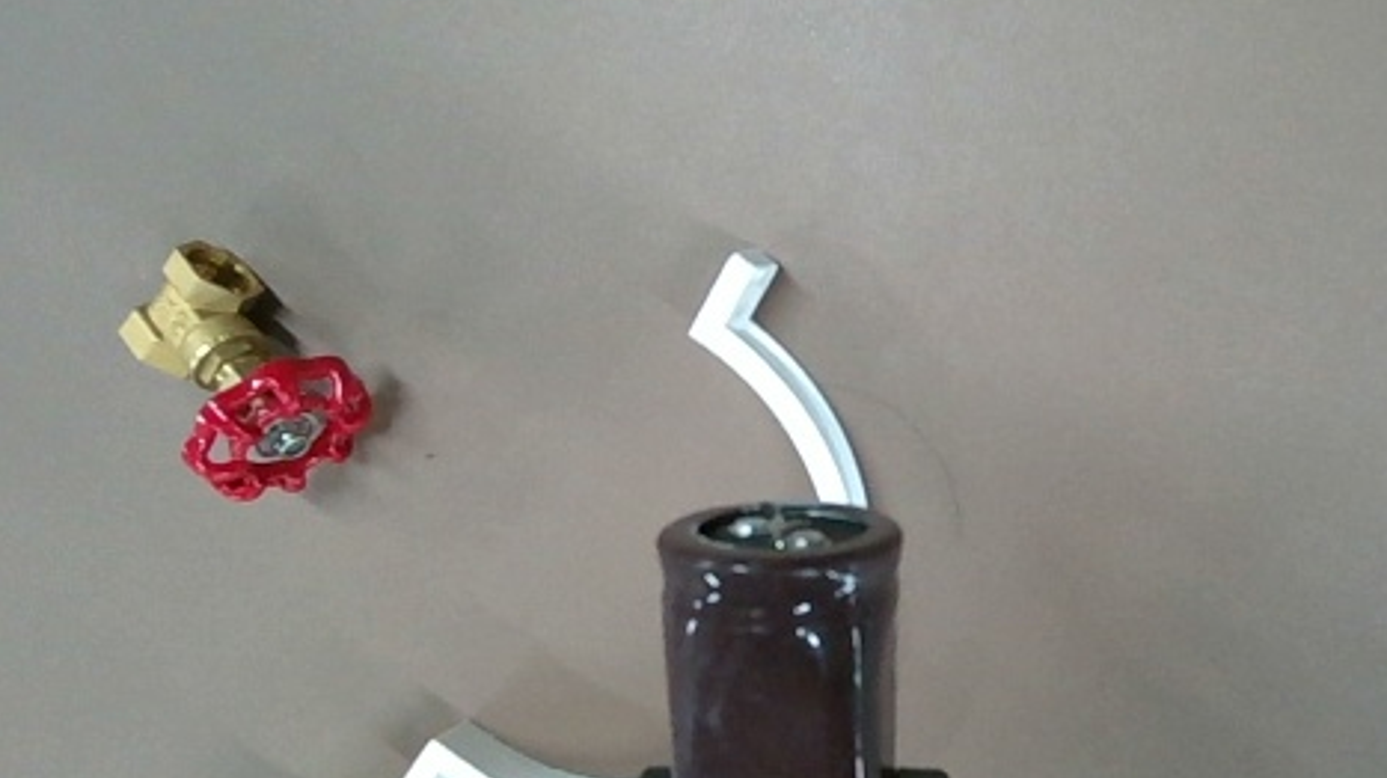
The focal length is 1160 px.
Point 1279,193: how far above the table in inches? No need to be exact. 0
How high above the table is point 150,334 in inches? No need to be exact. 1
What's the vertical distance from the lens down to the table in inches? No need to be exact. 13
